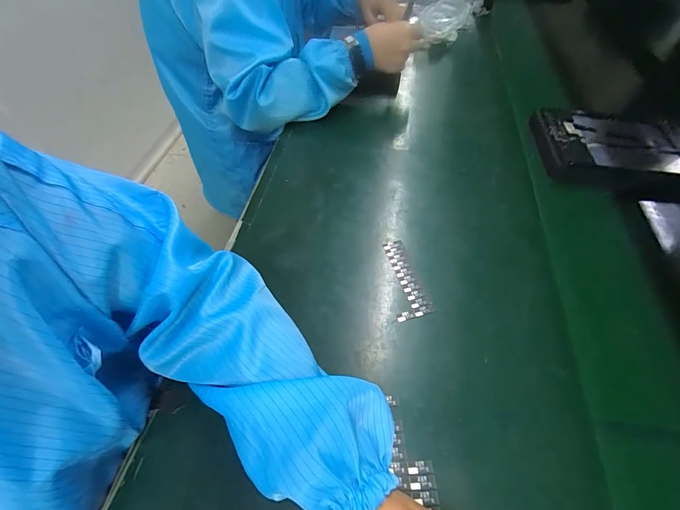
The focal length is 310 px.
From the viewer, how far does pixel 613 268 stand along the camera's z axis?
15.53 inches

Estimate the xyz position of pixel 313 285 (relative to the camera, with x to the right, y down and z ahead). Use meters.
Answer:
(-0.030, 0.035, 0.355)

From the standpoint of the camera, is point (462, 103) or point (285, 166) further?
point (462, 103)

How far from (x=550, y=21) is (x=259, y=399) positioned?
1.39 m

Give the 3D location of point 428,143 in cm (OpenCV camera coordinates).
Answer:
(14.6, -18.3, 51.2)

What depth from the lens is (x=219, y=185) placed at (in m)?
0.84

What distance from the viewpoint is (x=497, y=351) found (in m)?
0.31

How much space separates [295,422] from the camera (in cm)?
19.6

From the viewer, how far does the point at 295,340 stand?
255 millimetres

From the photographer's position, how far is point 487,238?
0.39 meters

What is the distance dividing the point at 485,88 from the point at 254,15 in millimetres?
405

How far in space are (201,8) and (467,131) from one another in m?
0.46

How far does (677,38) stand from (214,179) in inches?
60.69

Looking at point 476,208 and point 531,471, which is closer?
point 531,471

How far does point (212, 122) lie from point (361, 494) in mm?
704

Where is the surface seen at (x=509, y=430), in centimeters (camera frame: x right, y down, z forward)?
(14.9, 15.4, 27.4)

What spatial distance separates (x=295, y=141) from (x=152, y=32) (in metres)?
0.36

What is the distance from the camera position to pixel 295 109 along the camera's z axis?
0.53 meters

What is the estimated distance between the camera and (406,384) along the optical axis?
0.30 meters

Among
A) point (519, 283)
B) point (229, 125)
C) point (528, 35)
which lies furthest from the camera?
point (528, 35)

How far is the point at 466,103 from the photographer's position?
0.56 meters

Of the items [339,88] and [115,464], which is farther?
[339,88]

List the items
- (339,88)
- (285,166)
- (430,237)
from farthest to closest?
(339,88) → (285,166) → (430,237)
